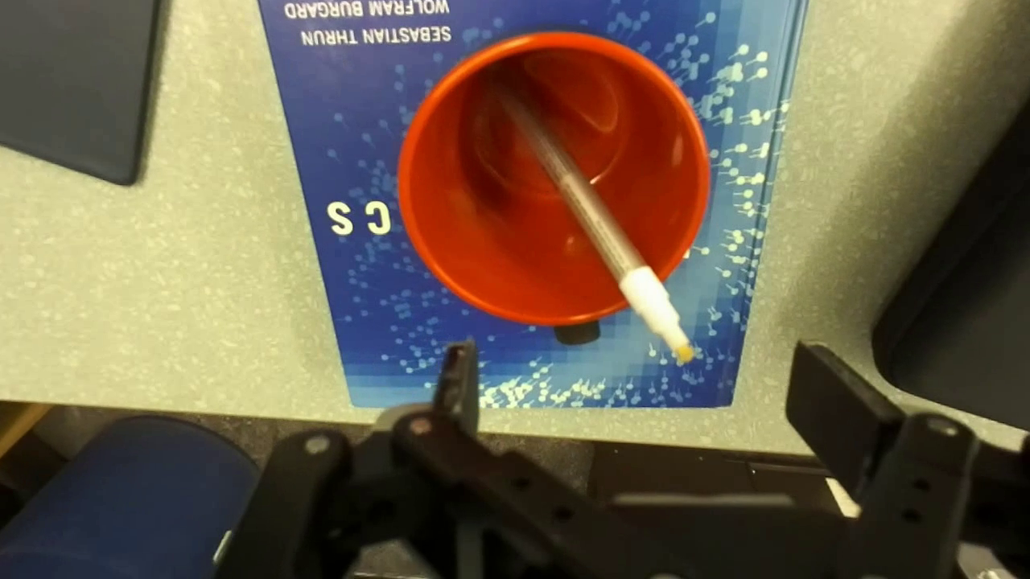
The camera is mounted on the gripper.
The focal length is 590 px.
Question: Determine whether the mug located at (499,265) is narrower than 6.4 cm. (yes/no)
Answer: no

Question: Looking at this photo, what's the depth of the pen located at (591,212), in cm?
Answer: 18.7 cm

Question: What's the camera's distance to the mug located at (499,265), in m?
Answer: 0.209 m

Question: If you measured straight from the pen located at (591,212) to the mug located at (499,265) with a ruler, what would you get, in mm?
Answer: 40 mm

